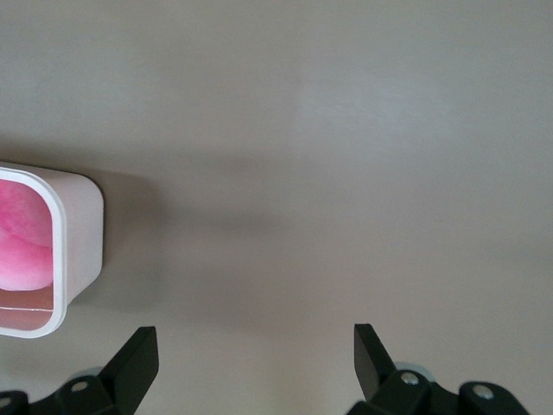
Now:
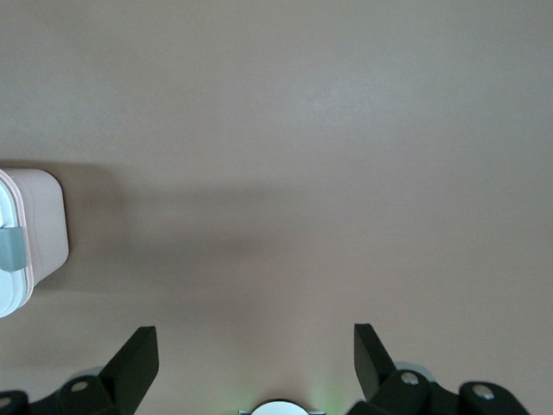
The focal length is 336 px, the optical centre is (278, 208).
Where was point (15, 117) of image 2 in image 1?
[62, 112]
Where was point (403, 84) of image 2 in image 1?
[511, 137]
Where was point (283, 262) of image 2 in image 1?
[336, 311]
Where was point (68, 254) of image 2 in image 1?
[103, 266]
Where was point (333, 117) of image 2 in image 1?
[422, 163]
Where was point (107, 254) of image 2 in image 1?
[142, 274]
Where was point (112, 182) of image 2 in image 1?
[160, 199]
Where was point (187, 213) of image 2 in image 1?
[239, 244]
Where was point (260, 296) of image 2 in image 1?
[304, 342]
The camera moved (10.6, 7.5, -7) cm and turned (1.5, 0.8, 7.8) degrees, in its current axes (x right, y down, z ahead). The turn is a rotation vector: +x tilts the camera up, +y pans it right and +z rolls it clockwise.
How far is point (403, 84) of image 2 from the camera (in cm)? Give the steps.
Match in image 1: (511, 137)
Lens distortion: small
Corrected for the turn = (511, 137) rotated by (-1.5, -0.8, -7.8) degrees = (492, 117)
Parallax in x = 492 - 403 = 89 px
Pixels from centre = 492 - 278 = 214 px
Depth = (focal length * move right - pixels from centre * move ahead) / parallax = (336 * 10.6 - 214 * (-7)) / 89 = (3561.6 - (-1498)) / 89 = 5059.6 / 89 = 56.8 cm
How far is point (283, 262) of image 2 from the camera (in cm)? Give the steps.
Match in image 1: (336, 311)
Lens distortion: small
Corrected for the turn = (336, 311) rotated by (-1.5, -0.8, -7.8) degrees = (346, 312)
Parallax in x = 346 - 283 = 63 px
Pixels from centre = 346 - 278 = 68 px
Depth = (focal length * move right - pixels from centre * move ahead) / parallax = (336 * 10.6 - 68 * (-7)) / 63 = (3561.6 - (-476)) / 63 = 4037.6 / 63 = 64.1 cm
